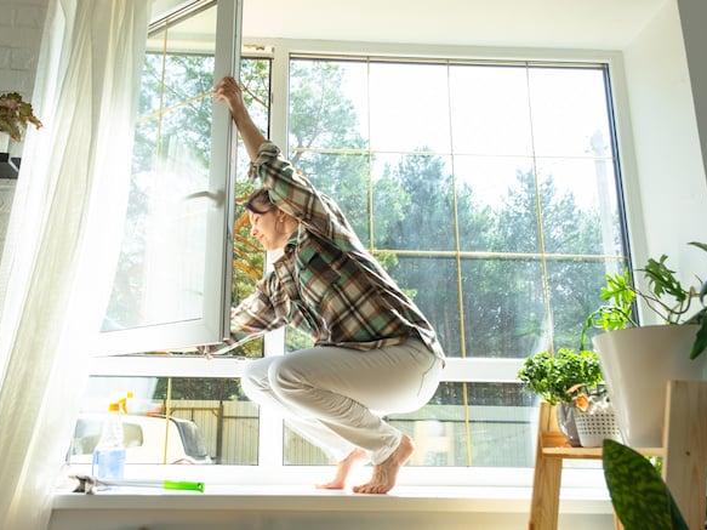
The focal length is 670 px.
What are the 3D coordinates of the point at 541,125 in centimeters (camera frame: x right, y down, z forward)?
(71, -53, 255)

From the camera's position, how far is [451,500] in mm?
1769

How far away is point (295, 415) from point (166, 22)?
3.92 feet

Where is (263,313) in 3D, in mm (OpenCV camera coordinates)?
(-273, 147, 2034)

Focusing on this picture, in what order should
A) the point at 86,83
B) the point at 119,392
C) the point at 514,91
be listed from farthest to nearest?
the point at 514,91, the point at 119,392, the point at 86,83

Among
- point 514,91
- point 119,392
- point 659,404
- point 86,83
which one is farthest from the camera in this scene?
point 514,91

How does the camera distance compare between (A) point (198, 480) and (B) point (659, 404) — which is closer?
(B) point (659, 404)

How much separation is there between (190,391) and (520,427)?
3.59 ft

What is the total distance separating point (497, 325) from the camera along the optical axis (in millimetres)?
2339

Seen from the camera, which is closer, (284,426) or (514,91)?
(284,426)

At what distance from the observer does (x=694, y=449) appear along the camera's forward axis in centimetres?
105

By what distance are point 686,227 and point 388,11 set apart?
4.14ft

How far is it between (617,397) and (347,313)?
0.76 meters

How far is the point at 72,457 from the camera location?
6.80ft

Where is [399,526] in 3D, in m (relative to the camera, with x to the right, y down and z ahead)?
(0.12, 0.69, 1.77)

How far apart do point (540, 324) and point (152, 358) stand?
1.32 m

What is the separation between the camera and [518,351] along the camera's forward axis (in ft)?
7.61

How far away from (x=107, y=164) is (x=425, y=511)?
124 cm

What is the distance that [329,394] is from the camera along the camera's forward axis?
5.65ft

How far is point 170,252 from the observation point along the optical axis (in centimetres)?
178

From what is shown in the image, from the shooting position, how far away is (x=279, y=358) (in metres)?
1.79

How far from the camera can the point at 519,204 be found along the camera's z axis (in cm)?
245

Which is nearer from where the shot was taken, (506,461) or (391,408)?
(391,408)
